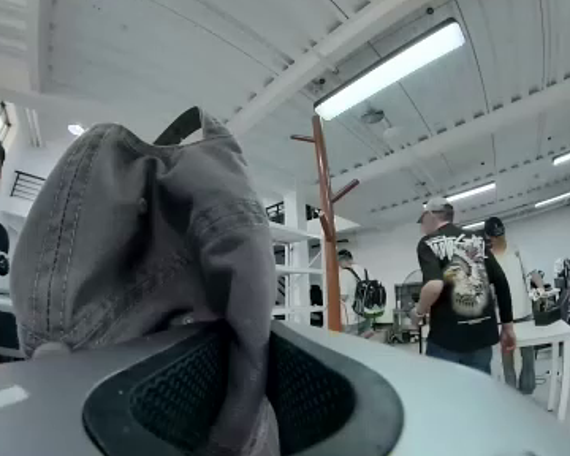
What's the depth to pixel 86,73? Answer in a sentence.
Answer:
Pixel 86,73 appears at a camera distance of 4.8 ft.
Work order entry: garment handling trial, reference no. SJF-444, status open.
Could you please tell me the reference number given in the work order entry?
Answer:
SJF-444
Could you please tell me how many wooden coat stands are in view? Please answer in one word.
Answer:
One
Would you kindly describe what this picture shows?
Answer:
A piece of grey fabric is held up close to the camera by a dark-padded gripper in a bright, white-walled room, with a wooden stand and several people in the background.
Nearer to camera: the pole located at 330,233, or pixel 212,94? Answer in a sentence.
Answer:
Of the pole located at 330,233 and pixel 212,94, the shallower in depth is the pole located at 330,233.
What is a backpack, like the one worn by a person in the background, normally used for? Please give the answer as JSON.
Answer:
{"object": "backpack", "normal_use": "carrying belongings on the back"}
